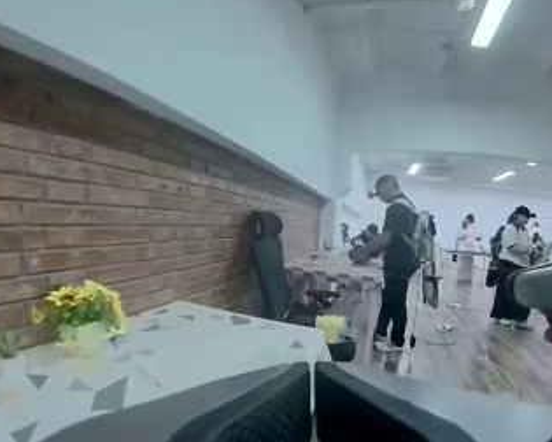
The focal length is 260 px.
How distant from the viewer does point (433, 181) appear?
4.39 metres

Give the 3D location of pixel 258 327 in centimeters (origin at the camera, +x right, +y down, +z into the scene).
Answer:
(-6.2, 34.4, 82.1)

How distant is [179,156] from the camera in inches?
39.75

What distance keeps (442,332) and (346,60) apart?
3354mm

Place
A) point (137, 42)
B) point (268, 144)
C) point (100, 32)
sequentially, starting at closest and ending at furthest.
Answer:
point (100, 32) → point (137, 42) → point (268, 144)

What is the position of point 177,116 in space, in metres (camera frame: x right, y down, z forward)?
(-0.328, -0.345, 0.836)

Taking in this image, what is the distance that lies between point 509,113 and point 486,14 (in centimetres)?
159.6

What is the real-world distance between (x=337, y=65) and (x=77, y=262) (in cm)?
333.6

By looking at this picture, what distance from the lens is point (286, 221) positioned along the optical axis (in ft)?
7.15

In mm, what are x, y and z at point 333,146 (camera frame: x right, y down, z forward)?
(706, -937, 3172)

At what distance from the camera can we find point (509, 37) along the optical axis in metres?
1.83

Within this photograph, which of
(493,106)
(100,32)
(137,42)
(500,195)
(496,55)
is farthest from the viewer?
(500,195)

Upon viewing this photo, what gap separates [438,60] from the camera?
2.50 metres

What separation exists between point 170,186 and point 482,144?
11.085 feet

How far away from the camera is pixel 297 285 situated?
1.97m

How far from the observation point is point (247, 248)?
1582mm

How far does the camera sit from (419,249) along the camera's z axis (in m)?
1.96

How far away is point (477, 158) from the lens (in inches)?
107.67

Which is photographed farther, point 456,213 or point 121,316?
point 456,213

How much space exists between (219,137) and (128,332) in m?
0.78

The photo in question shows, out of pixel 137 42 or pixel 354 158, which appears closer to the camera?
pixel 137 42

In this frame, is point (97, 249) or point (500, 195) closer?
point (97, 249)

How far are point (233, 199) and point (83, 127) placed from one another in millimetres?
837
